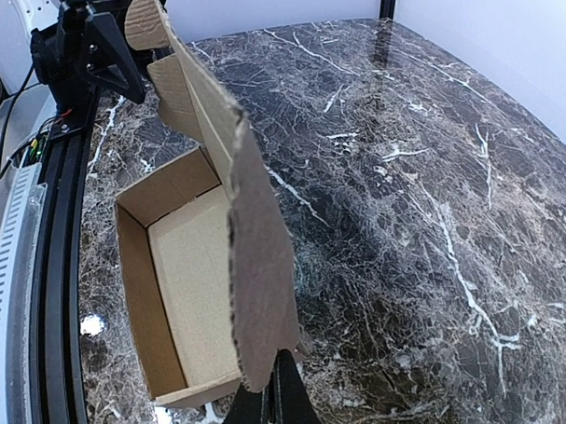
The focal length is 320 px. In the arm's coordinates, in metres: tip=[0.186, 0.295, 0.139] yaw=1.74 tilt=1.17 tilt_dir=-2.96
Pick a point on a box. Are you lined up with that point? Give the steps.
Box: pixel (208, 258)
Spot straight below the gripper: (277, 401)
Gap right in the picture ≈ -0.055 m
Gap up in the picture ≈ 0.111 m
Picture right, in the arm's axes = (cos(yaw), sin(yaw)) = (cos(1.74), sin(1.74)) = (-0.168, 0.986)
Picture up, in the arm's axes = (-sin(yaw), cos(yaw)) = (-0.986, -0.168)
Move = gap right · picture right + gap up · picture up = -0.055 · (-0.168, 0.986) + 0.111 · (-0.986, -0.168) = (-0.100, -0.073) m
Target = tip + move = (0.186, 0.295) + (-0.100, -0.073) = (0.086, 0.222) m
Distance to move = √((-0.100)² + (-0.073)²) = 0.124 m
Lined up (within 0.02 m)? 0.124 ≥ 0.02, so no
